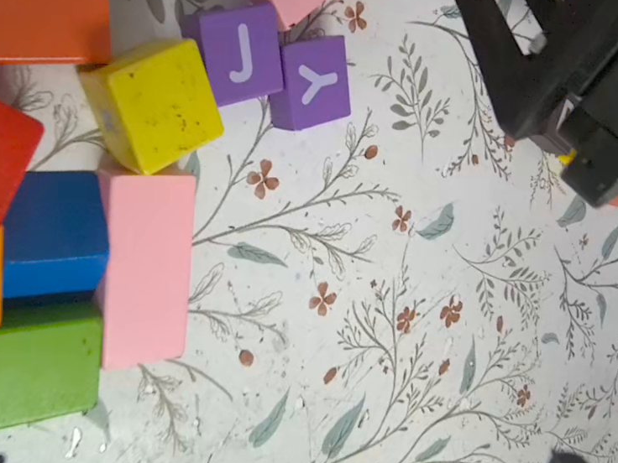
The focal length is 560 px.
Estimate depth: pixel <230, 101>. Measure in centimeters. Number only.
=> 18.7
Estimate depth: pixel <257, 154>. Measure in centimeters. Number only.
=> 21.7
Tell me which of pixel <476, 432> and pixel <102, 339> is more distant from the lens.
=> pixel <476, 432>
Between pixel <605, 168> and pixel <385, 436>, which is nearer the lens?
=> pixel <605, 168>
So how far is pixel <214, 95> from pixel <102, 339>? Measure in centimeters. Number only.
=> 8.1
